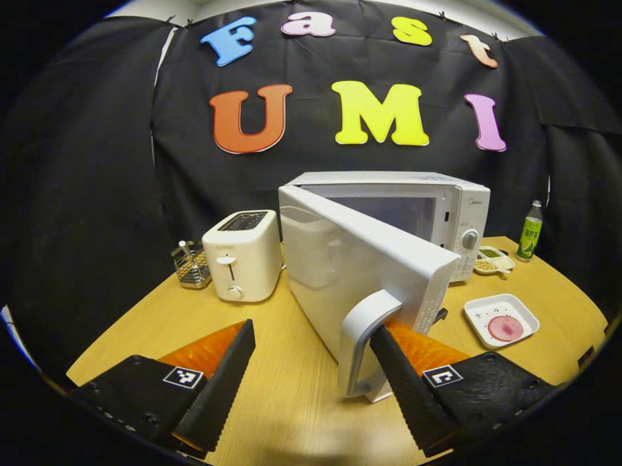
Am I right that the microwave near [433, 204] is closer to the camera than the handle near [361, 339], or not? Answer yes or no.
no
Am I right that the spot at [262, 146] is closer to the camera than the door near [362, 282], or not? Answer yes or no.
no
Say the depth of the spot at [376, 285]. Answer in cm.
approximately 14.7 cm
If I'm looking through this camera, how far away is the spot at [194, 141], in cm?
approximately 66.8 cm
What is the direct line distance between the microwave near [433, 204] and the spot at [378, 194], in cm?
approximately 12.3 cm
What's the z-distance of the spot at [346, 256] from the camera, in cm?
approximately 18.3 cm
